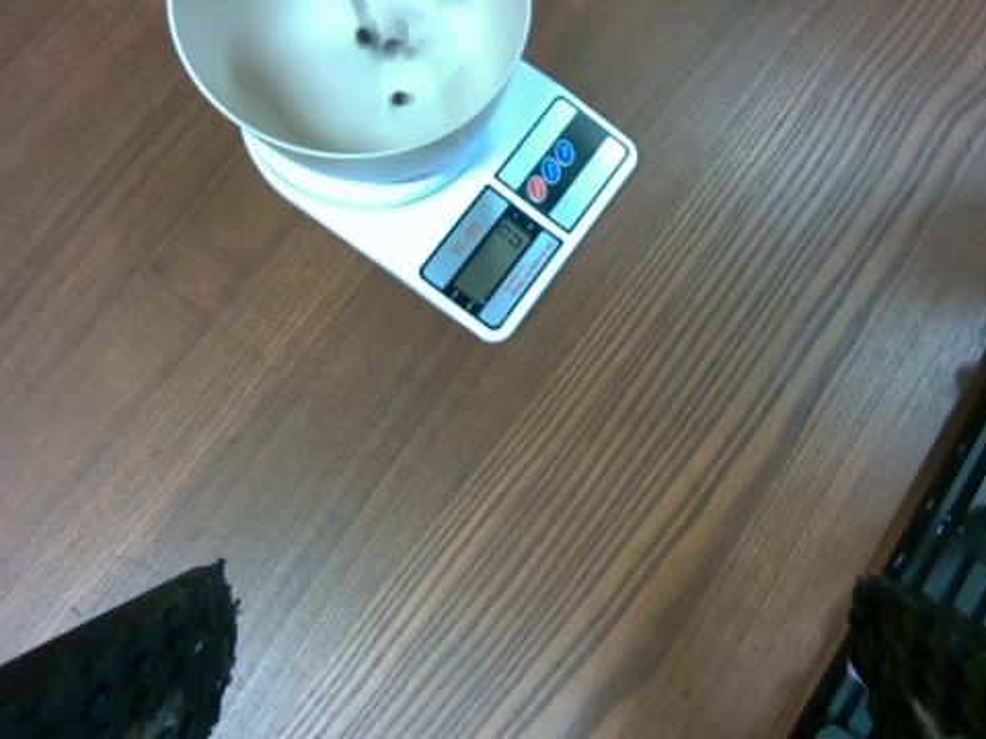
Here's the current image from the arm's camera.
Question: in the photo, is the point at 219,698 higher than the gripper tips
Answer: No

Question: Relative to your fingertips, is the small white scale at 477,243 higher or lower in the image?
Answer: Higher

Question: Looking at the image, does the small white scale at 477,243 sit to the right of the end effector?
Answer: No

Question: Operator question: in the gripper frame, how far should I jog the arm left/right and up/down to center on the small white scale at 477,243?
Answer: Left: 4.6 cm, down: 2.9 cm

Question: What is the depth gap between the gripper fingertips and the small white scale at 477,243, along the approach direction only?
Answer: About 30.1 cm

